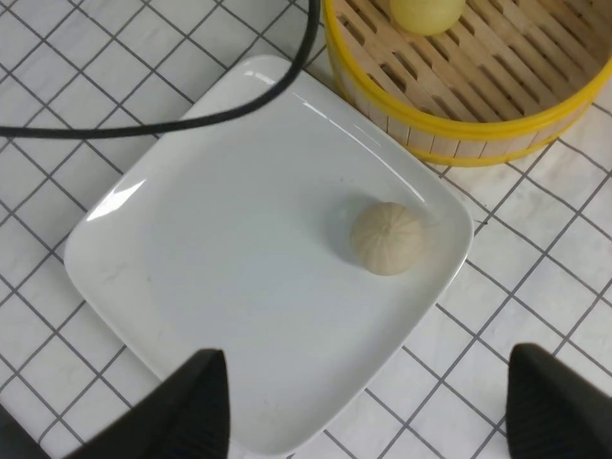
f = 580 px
* **spatial distance the point at (563, 390) to the point at (543, 273) (centimetres):** 34.1
* **depth at the point at (195, 164) (centimetres):** 45.8
* **the point at (514, 32)/the point at (563, 390) closer to camera:** point at (563, 390)
* **the point at (51, 201) camera distance (centimetres):** 47.2
* **the point at (279, 433) range from camera (centimetres):** 39.3
* **estimated depth of the point at (543, 273) (centimetres):** 41.1
* **camera range to the point at (16, 127) (centimetres):** 49.3
